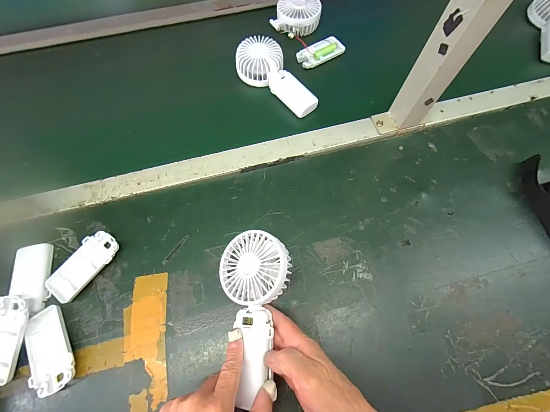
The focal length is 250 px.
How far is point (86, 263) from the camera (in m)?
0.34
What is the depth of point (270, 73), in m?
0.44
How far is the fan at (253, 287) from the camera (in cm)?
29.4
